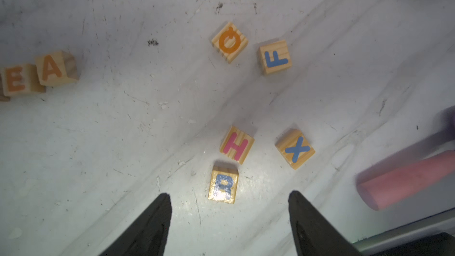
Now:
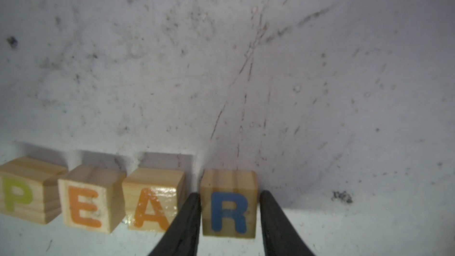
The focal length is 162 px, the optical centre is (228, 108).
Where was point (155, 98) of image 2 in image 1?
[52, 22]
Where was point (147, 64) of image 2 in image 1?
[46, 8]
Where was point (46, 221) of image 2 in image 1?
out of view
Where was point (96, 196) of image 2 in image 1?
[21, 69]
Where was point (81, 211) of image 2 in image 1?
[13, 82]
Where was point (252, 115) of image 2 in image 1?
[98, 16]
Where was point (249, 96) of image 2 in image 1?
[94, 8]
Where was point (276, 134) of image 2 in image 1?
[111, 21]
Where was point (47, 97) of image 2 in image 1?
out of view
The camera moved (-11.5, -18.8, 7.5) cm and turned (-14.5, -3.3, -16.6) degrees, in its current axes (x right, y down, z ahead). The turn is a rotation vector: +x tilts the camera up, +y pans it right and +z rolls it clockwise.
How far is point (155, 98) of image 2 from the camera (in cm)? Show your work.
Match in image 1: (52, 22)
Lens distortion: small, but non-square pixels can throw off triangulation
Estimated depth ≈ 9.0 cm
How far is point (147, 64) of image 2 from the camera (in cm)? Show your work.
Match in image 1: (46, 8)
Lens distortion: small, but non-square pixels can throw off triangulation
Estimated depth ≈ 8.6 cm
